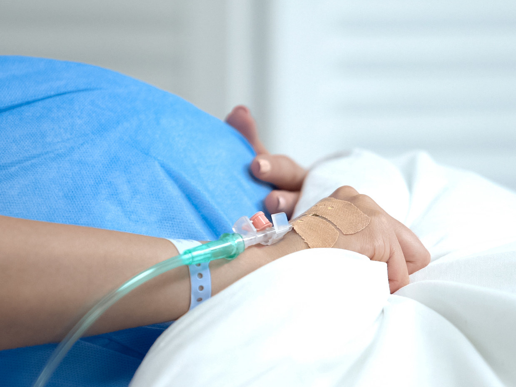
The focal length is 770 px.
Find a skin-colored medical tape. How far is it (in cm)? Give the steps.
Pixel: (330, 222)
Endpoints: (295, 231), (365, 213)
Size in pixels = sqrt((365 - 295)^2 + (231 - 213)^2) = 72 px
Real size ≈ 4.2 cm
Depth = focal length * real size / size in pixels = 770 * 4.2 / 72 = 44.9 cm
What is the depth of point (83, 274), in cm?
35.9
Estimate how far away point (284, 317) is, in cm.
35.0
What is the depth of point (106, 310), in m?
0.37
